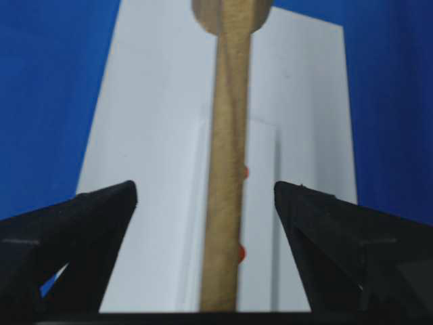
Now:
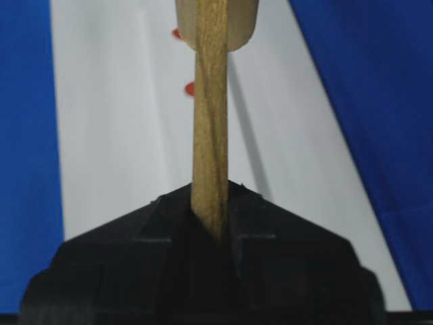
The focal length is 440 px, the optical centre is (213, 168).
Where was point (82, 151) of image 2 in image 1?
hidden
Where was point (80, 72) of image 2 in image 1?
[98, 164]
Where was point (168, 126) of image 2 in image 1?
[183, 278]
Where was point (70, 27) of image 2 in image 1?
[103, 100]
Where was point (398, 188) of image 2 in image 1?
out of view
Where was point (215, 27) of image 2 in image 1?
moved
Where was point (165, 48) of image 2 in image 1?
[204, 170]
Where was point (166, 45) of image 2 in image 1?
[205, 166]
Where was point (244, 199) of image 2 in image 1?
on the gripper
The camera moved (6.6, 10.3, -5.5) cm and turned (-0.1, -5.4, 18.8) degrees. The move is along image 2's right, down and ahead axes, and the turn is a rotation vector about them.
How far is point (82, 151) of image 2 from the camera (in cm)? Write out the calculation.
Same point in image 1: hidden, so can't triangulate
Depth ≈ 34.9 cm
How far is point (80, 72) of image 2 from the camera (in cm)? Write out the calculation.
Same point in image 1: (98, 164)
Lens distortion: small
With the camera's turn undone = (98, 164) rotated by (0.1, 5.4, -18.8) degrees = (145, 193)
Disparity in y = 193 - 72 = 121 px
Pixels from centre = 193 - 168 = 25 px
Depth = (focal length × move down - pixels from centre × move ahead) / disparity = (440 × 10.3 - 25 × (-5.5)) / 121 = (4532 - (-137.5)) / 121 = 4669.5 / 121 = 38.6 cm
